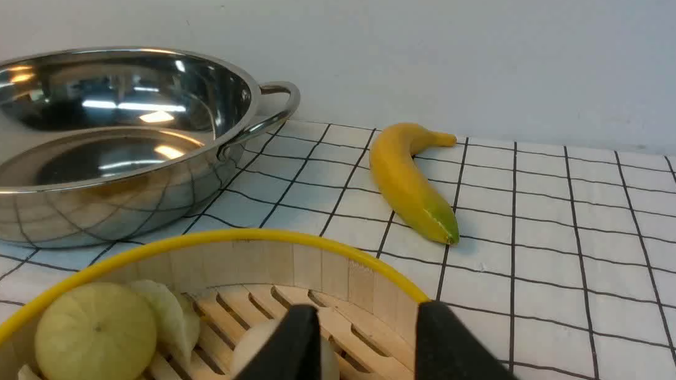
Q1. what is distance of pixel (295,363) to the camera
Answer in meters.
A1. 0.088

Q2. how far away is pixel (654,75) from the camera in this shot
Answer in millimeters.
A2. 514

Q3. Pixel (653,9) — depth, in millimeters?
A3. 484

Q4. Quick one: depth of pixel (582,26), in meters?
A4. 0.503

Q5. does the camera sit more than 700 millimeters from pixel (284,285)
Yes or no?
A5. no

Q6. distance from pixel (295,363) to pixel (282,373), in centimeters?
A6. 0.3

